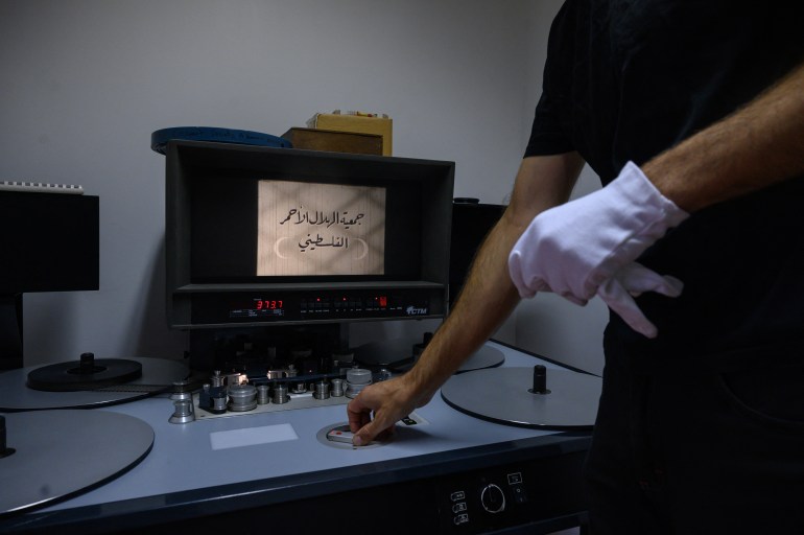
(1) Could you check which is nearer to the camera, the cardboard box @ (335, 141) or the white cotton glove?
Solution: white cotton glove
(2) If I'm looking through this camera, how far away is the film spool @ (214, 137) (m)?
Solution: 1.27
(3) Can you tell me whether the film spool @ (214, 137) or the cardboard box @ (335, 141) is the bigger object?
Solution: film spool
(4) I wonder which is bigger, the dark computer monitor @ (303, 237) or the circular metal disc @ (520, 401).
Solution: dark computer monitor
(5) Calculate the distance from the cardboard box @ (335, 141) to the dark computer monitor @ (303, 237). Report lengths in m.
Solution: 0.21
(6) real length of the yellow box @ (356, 125) (m)?
Solution: 0.18
(7) Depth-wise, which is further back, the circular metal disc @ (520, 401) or the yellow box @ (356, 125)?
Solution: yellow box
(8) the depth at the dark computer monitor @ (303, 237) (m)?
Solution: 1.40
